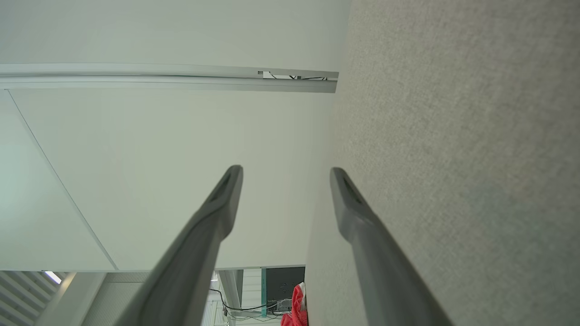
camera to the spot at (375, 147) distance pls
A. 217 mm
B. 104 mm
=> A
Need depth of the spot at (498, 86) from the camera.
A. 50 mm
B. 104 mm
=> B
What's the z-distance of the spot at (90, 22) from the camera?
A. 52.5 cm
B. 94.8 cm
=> A
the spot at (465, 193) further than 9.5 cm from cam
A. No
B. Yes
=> B
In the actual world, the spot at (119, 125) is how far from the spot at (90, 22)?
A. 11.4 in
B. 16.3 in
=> A
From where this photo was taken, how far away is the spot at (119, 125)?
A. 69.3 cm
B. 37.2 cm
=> A
